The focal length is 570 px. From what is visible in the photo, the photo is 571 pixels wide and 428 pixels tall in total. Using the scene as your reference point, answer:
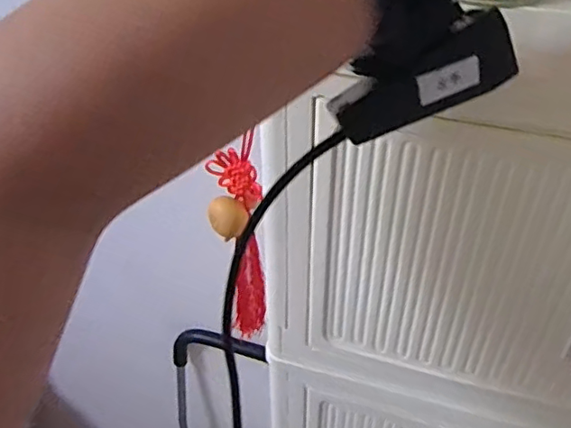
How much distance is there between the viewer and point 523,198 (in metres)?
0.284

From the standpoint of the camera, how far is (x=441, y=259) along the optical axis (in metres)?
0.324

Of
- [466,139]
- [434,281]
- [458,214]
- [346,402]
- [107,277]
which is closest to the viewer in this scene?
[466,139]

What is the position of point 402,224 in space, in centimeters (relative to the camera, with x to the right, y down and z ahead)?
(6.6, 0.6, 32.1)

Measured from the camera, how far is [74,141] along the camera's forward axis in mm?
170

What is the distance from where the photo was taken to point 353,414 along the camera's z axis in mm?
456

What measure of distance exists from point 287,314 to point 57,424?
1109 mm

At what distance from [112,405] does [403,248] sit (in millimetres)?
1216

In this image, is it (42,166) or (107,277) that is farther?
(107,277)

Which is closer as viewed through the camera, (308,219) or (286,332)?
(308,219)

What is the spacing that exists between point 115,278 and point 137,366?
0.261 metres

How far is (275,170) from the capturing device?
33.1 centimetres

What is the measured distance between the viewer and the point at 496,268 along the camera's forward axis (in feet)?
1.032

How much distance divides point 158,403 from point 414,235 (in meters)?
1.233

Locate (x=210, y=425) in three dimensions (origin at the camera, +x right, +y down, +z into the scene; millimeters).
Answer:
(-135, 381, 1026)

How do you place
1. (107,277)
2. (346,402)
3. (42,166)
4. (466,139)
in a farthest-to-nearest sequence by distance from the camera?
(107,277), (346,402), (466,139), (42,166)

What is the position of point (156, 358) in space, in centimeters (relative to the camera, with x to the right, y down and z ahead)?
(-30.8, 34.5, 136.2)

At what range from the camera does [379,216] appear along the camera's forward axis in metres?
0.324

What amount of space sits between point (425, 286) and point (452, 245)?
1.50 inches

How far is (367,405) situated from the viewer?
0.443 meters

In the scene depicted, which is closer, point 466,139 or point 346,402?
point 466,139

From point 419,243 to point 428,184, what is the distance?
0.041m

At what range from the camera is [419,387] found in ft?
1.316
